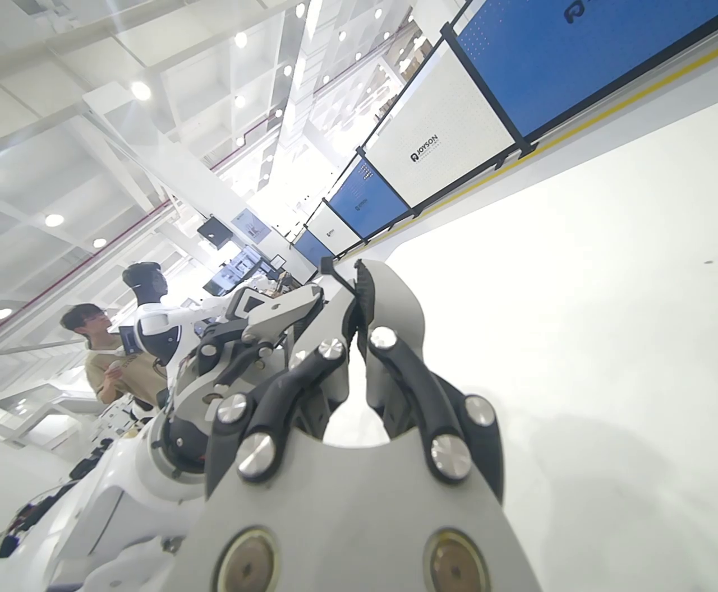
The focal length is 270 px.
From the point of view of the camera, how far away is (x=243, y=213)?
166.55 inches

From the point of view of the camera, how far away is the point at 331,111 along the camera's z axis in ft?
19.792

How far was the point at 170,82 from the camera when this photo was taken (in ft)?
12.858

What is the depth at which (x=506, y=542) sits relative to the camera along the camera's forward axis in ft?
0.156

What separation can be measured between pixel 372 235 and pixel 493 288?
3.623 meters

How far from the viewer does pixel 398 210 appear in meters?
3.289

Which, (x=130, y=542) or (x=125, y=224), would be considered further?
(x=125, y=224)

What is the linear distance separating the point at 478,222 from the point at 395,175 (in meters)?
2.726

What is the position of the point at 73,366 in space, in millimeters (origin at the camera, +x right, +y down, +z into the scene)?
(-5977, 1730, 5080)

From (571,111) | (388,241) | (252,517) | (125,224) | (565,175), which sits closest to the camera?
(252,517)

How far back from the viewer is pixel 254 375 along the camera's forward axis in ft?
0.551

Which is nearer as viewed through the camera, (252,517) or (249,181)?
(252,517)

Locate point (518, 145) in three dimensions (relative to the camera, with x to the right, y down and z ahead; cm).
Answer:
(123.8, -110.0, 203.6)

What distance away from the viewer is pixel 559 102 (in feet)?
5.653

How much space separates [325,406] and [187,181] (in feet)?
16.446

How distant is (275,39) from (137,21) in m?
2.059

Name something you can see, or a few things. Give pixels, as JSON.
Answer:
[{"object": "thin black zip tie", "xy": [331, 269]}]

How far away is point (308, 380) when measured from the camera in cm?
7.8
